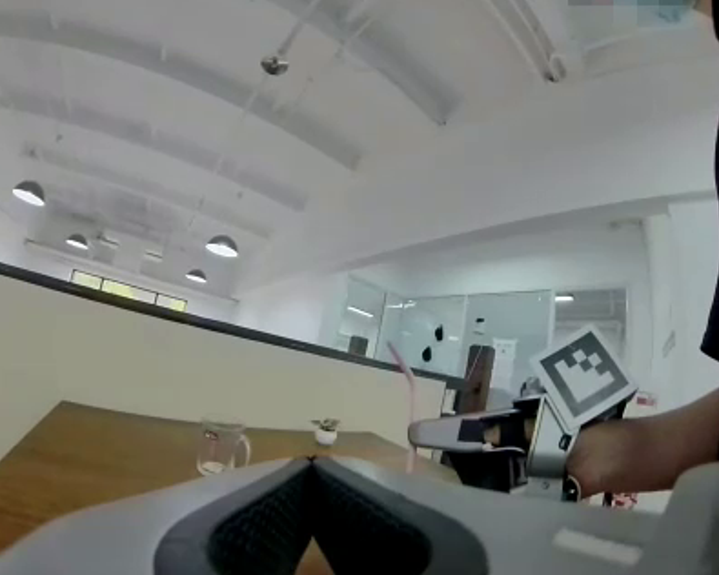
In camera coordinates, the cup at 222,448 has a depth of 0.38 m.
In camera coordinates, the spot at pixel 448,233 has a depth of 2.51 m.
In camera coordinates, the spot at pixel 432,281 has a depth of 4.49 m.
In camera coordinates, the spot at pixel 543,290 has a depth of 3.49 m.
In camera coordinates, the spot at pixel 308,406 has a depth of 0.84 m.
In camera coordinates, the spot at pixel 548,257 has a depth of 3.21 m.
